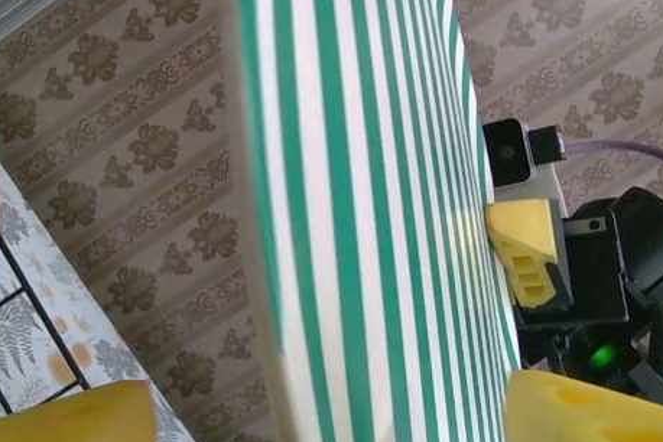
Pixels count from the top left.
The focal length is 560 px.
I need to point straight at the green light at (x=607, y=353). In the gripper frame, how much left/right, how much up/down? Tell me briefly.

It's 19.6 cm right and 19.1 cm down.

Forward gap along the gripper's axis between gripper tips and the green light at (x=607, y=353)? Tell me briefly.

It's 22.7 cm.

